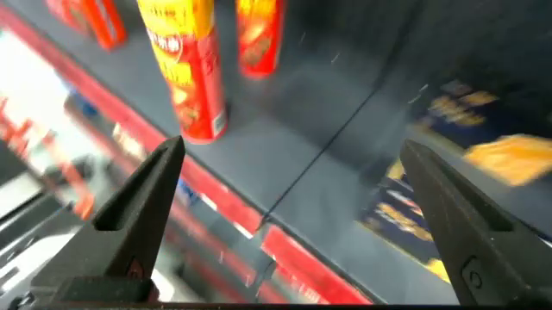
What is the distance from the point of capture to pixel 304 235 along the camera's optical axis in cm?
32.8

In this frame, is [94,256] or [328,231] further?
[328,231]

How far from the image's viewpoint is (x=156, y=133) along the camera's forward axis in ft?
1.301

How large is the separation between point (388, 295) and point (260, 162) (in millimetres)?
213

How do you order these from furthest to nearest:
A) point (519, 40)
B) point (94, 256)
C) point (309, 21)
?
point (309, 21), point (519, 40), point (94, 256)

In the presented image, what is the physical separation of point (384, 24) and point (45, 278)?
455mm

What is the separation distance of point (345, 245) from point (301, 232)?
0.053m

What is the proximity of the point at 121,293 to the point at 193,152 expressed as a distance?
32.9 centimetres

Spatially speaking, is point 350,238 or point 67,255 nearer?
point 67,255

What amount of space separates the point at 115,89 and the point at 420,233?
0.452 meters

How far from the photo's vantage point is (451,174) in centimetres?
9.6

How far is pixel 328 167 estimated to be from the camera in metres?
0.378

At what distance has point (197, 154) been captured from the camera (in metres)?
0.375

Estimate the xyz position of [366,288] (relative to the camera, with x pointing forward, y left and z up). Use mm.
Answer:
(301, -98, -144)

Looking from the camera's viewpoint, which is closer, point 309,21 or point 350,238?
point 350,238

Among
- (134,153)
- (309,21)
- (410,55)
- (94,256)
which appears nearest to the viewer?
(94,256)

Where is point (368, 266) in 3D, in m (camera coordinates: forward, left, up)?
(0.314, -0.105, -0.126)

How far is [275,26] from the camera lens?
0.392m

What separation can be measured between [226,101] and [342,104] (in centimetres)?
17.9

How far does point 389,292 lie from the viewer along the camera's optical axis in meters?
0.301

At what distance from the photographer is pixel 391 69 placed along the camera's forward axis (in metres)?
0.443

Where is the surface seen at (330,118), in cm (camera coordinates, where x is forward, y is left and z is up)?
(42.3, -8.4, 5.4)

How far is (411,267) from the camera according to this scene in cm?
31.8
